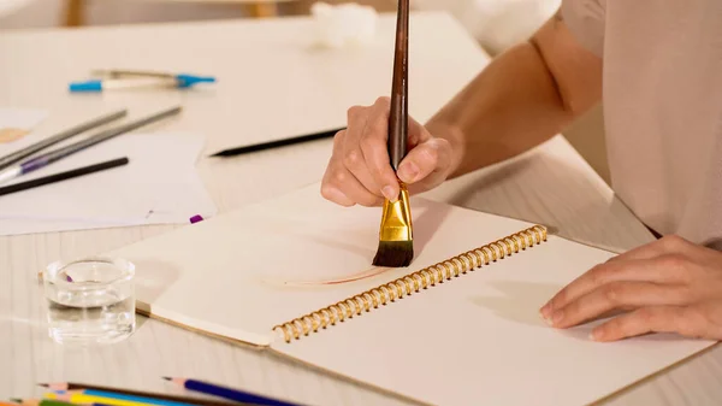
**Question:** Hey, which is nearer the camera, the colored pencil at pixel x=277, y=143 or the glass of water at pixel x=90, y=300?
**Answer:** the glass of water

**Question:** Would the glass of water at pixel x=90, y=300 make it through a 3.1 centimetres-wide passage?
**Answer:** no

**Question:** To grasp the colored pencil at pixel x=277, y=143, what opening width is needed?
**Answer:** approximately 0.6 centimetres

